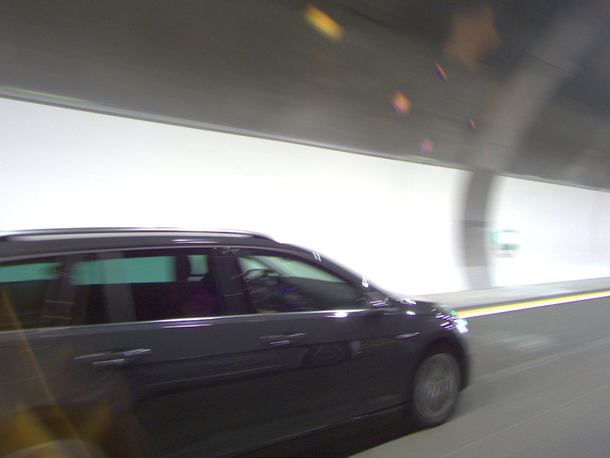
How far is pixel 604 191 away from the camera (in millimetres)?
14288

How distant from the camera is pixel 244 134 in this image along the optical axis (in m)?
6.55

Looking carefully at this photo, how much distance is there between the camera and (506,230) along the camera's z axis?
1130 cm

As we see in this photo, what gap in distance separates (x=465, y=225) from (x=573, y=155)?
4.90 m

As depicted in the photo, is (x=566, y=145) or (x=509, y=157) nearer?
(x=509, y=157)

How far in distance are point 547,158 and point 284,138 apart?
8874 millimetres

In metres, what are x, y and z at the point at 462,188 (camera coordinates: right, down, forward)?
(4.12, -1.01, 10.04)

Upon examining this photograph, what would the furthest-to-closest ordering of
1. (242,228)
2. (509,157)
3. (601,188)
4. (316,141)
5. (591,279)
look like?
1. (601,188)
2. (591,279)
3. (509,157)
4. (316,141)
5. (242,228)

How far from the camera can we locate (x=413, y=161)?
885cm

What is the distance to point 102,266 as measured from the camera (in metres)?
1.84

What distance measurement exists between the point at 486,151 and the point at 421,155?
7.42 ft

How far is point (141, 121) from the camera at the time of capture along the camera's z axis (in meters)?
5.60

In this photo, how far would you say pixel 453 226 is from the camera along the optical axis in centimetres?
1003

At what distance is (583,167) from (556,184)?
123 cm

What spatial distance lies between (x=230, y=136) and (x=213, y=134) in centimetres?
30

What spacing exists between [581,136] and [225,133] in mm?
11160

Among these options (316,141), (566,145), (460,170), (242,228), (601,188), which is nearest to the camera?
(242,228)

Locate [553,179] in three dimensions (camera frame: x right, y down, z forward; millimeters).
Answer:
(7833, -1490, 12237)

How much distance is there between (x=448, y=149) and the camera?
9294mm

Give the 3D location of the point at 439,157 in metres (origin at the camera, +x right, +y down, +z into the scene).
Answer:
(3.24, -1.65, 9.22)

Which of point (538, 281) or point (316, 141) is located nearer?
point (316, 141)

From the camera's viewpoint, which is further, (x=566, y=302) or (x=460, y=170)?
(x=460, y=170)

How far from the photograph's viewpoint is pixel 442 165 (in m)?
9.38
